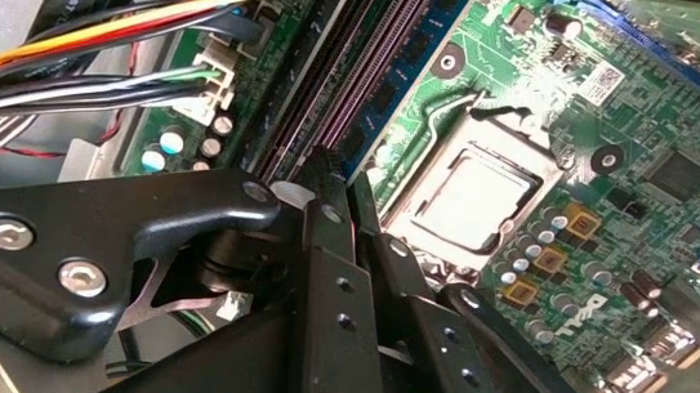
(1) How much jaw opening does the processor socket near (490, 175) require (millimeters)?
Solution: 54 mm
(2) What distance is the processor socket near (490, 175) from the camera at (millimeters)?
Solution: I'd say 184 mm.
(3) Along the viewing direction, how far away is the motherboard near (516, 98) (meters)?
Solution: 0.175 m, roughly.
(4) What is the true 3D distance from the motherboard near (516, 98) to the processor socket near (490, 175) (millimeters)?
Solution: Approximately 28 mm.
